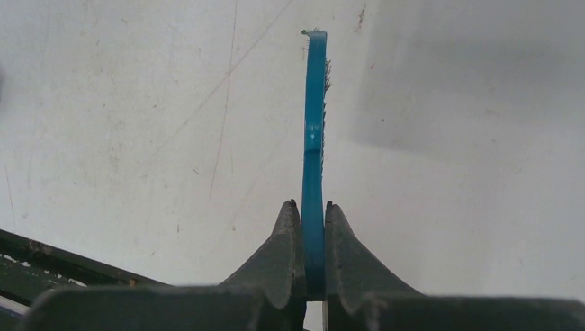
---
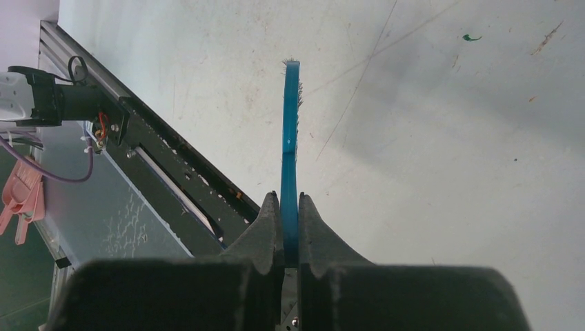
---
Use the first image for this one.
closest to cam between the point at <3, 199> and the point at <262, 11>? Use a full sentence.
The nearer to the camera, of the point at <3, 199> and the point at <262, 11>, is the point at <262, 11>.
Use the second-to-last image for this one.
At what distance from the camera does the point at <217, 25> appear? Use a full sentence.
The distance between the lens and the point at <217, 25> is 35.3 centimeters.
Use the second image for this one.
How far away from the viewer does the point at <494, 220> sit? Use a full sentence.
The point at <494, 220> sits 23.2 centimeters from the camera.
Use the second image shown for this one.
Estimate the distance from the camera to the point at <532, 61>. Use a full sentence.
The point at <532, 61> appears at a camera distance of 20.7 centimeters.
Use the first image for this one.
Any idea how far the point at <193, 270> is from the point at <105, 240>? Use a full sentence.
The real-world distance between the point at <193, 270> and the point at <105, 240> is approximately 10.6 centimeters.
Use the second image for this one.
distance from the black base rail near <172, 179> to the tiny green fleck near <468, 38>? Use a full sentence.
Measured point to point, the black base rail near <172, 179> and the tiny green fleck near <468, 38> are 42.0 centimeters apart.
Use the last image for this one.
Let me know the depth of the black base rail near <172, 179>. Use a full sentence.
The camera sees the black base rail near <172, 179> at a depth of 46.4 centimeters.
